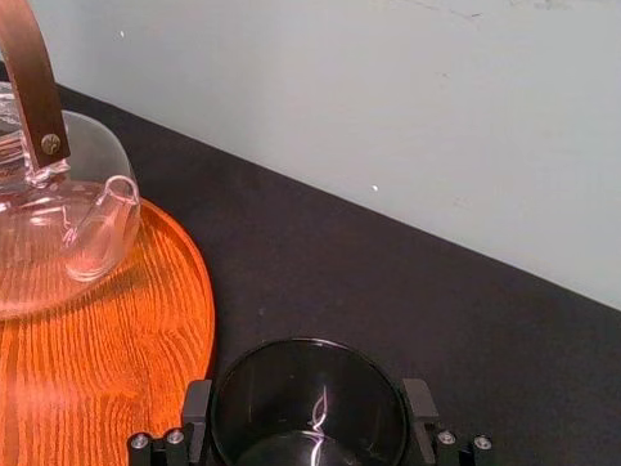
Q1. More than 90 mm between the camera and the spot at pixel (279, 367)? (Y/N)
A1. Y

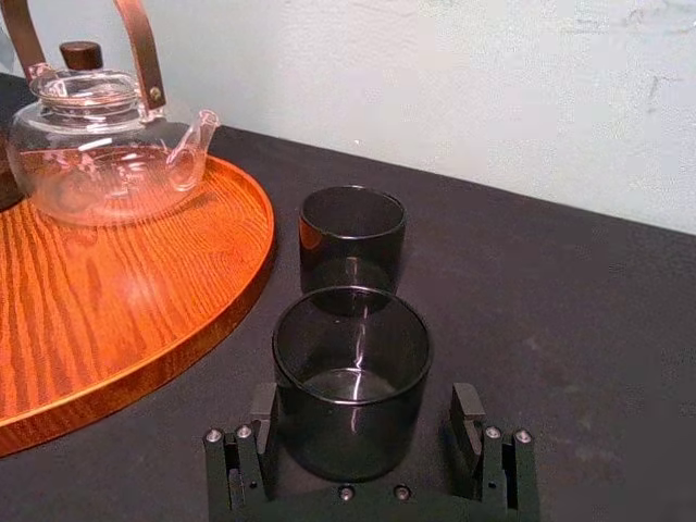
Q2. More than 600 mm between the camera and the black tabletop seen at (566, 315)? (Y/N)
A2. N

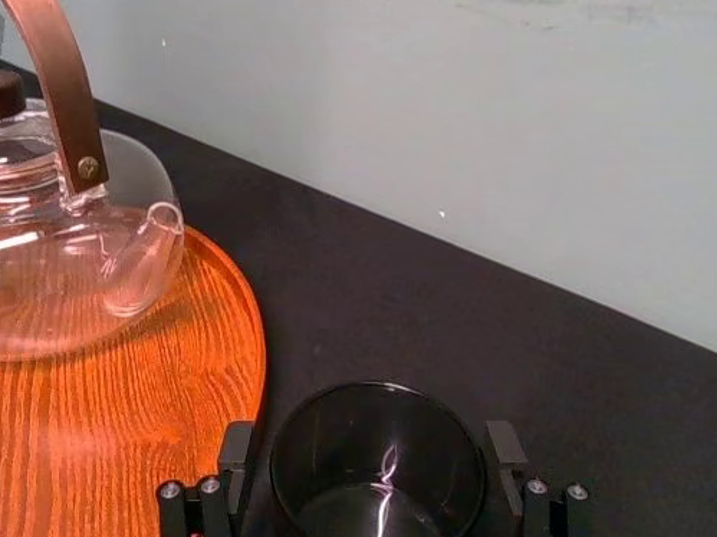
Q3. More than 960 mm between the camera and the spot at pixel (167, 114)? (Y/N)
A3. N

